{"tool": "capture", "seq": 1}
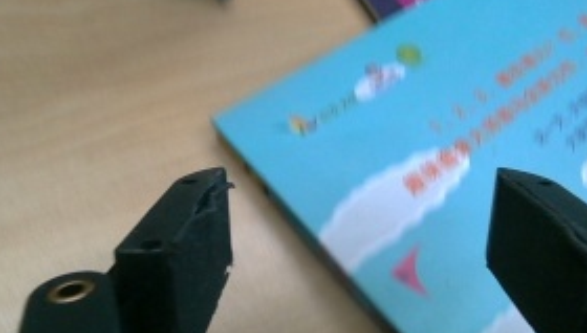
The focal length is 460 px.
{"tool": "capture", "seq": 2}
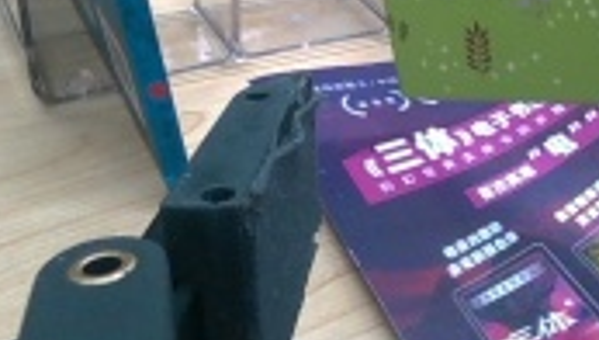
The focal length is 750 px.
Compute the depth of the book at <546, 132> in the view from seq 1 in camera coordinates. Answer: 15.9 centimeters, roughly.
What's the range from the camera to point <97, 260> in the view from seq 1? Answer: 14.1 centimeters from the camera.
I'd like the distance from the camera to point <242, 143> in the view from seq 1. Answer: It's roughly 16.1 centimeters from the lens.
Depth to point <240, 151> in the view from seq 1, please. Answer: Roughly 15.9 centimeters.
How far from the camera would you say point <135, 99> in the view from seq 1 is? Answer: Depth: 18.3 centimeters.
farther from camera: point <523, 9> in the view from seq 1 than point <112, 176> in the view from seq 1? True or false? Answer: True
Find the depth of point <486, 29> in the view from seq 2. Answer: Depth: 23.3 centimeters.
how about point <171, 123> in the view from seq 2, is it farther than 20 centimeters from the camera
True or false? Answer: True
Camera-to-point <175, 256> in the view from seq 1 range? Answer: Point <175, 256> in the view from seq 1 sits about 7.0 centimeters away.
